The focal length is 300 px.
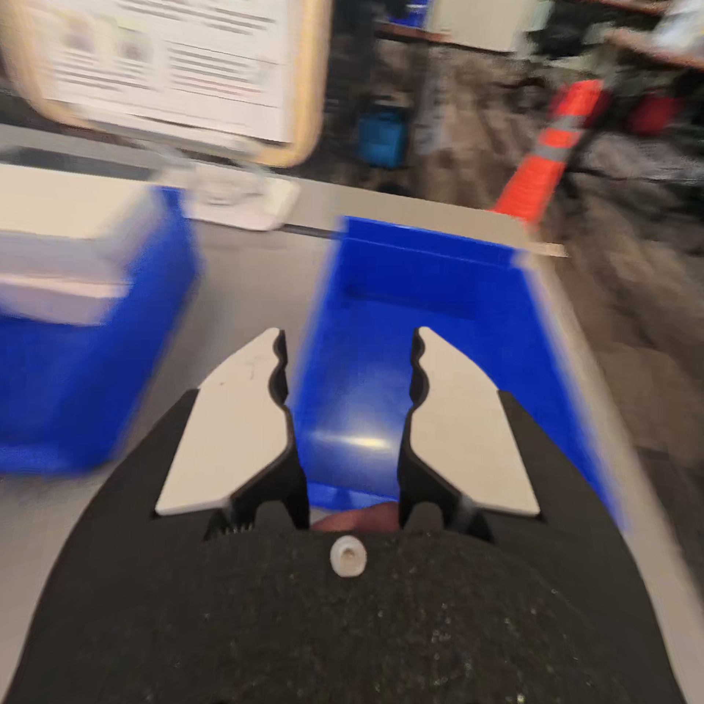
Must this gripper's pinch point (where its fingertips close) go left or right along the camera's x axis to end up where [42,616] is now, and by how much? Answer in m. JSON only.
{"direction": "left", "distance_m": 0.047}

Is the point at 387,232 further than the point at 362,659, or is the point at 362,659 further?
the point at 387,232

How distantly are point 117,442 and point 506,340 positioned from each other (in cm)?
40.0

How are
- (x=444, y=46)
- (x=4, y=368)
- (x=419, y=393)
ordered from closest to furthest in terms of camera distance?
1. (x=419, y=393)
2. (x=4, y=368)
3. (x=444, y=46)

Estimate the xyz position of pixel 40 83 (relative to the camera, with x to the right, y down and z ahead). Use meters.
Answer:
(-0.364, -0.313, 0.345)

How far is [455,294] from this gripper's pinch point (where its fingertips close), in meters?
0.30

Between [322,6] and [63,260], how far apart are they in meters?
0.37

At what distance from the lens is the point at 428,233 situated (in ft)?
1.12

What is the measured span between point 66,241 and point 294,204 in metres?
0.35

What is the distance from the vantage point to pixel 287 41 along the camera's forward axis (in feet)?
1.05

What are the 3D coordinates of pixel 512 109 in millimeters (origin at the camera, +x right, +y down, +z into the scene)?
(1788, -2702, 3285)

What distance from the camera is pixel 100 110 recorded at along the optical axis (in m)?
0.34

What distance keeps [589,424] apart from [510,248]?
22.0cm

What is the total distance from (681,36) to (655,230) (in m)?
1.02

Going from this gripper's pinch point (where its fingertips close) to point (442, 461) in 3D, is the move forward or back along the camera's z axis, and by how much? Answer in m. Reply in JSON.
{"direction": "back", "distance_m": 0.074}

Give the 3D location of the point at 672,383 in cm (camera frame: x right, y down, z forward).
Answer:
(136.5, 13.4, 125.9)

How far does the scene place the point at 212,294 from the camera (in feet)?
1.26

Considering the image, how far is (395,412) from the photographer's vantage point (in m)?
0.32

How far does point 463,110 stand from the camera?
307.1cm

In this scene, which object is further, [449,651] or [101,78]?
[101,78]

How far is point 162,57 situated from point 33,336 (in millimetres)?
338

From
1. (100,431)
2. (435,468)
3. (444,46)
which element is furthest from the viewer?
(444,46)

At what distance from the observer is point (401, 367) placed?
1.147 feet

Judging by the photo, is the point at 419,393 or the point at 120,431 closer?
the point at 419,393

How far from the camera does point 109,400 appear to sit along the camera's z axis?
0.24 meters

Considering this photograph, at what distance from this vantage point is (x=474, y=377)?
96mm

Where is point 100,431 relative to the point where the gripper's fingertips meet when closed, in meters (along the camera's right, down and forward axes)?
(-0.203, 0.074, 0.095)
